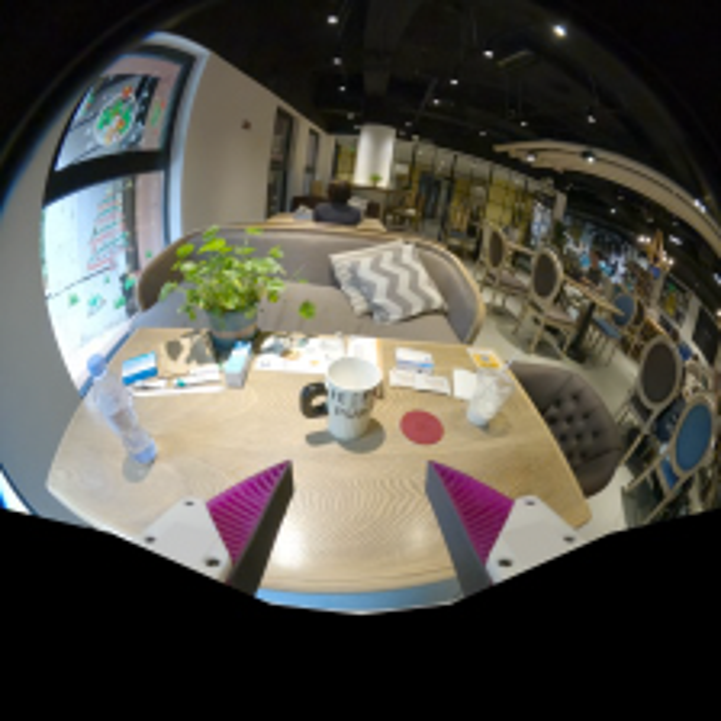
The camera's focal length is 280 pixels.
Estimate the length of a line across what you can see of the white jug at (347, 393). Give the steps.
Physical size: about 11.6 cm
Opposite edges: (325, 416), (373, 368)
Apparent size = sqrt((373 - 325)^2 + (416 - 368)^2) = 68 px
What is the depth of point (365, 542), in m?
0.342
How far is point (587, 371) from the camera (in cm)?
231.9
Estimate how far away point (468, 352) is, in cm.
80.6
